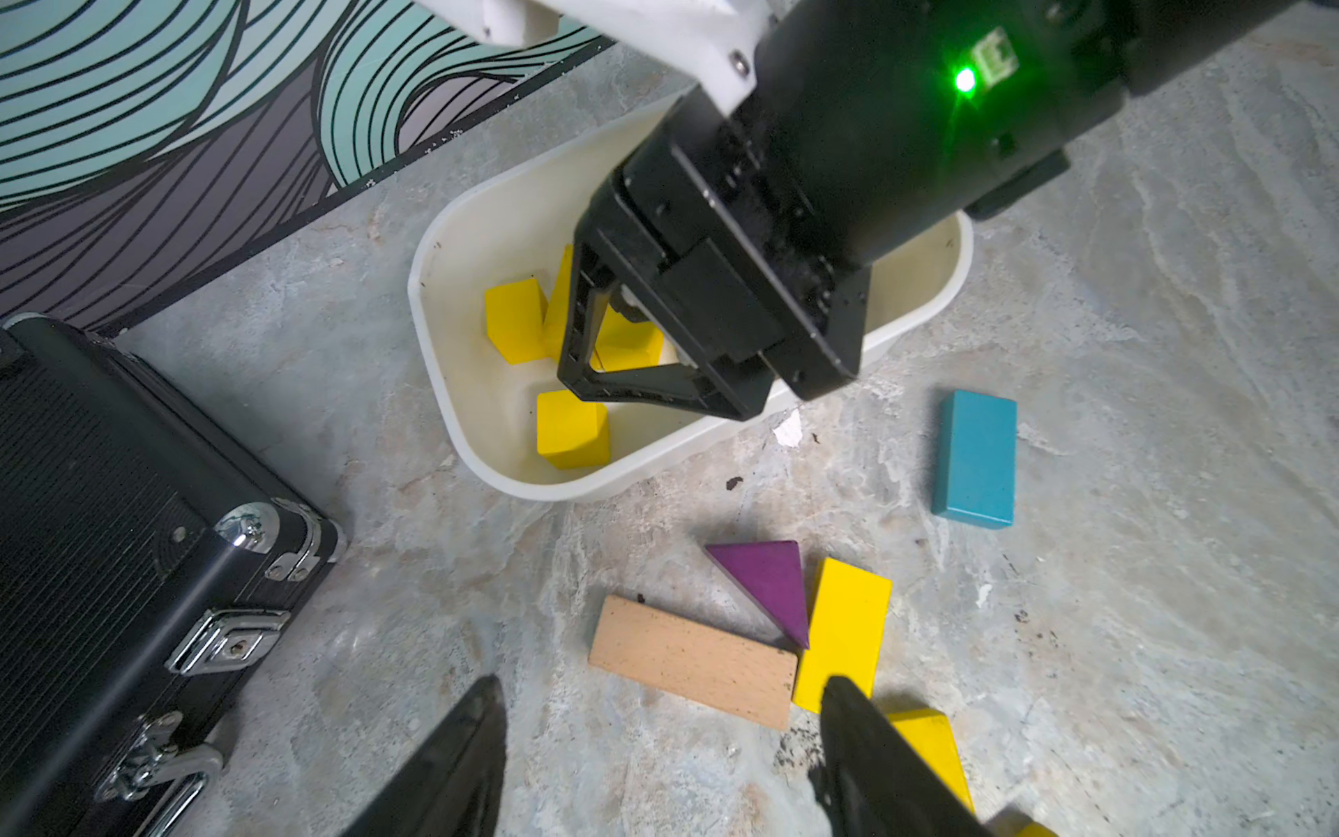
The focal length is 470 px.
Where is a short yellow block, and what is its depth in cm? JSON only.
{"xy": [569, 420], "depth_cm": 22.9}
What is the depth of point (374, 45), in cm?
32.1
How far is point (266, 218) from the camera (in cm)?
35.4
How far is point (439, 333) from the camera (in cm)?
22.4
